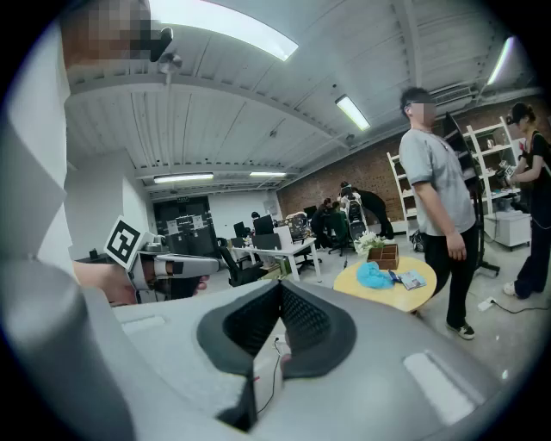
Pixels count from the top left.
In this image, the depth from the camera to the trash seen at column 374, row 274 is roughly 0.60 m.
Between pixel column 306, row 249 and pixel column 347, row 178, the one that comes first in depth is pixel column 306, row 249.
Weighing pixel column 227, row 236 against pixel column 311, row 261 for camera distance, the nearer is pixel column 311, row 261.
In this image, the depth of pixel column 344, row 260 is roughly 2.50 m.
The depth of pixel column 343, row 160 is 3.64 m.
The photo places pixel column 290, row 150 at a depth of 3.27 m.
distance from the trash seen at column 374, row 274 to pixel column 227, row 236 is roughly 4.67 m
